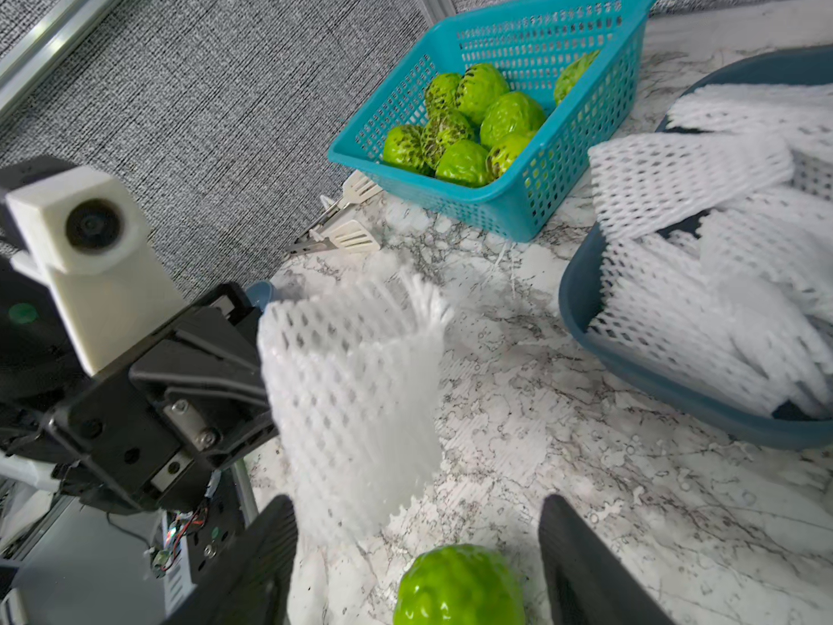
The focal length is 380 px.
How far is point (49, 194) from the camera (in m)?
0.134
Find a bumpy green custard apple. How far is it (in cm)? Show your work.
Location: (458, 605)
Endpoints: (398, 599), (521, 599)
Apparent size = 521 - 398 = 123 px
Real size ~ 7.1 cm
Distance from the camera = focal length * real size / apparent size = 380 * 7.1 / 123 = 21.9 cm
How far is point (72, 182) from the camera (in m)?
0.139
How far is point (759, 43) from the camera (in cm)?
36.7
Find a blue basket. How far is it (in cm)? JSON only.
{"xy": [534, 33], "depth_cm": 45.8}
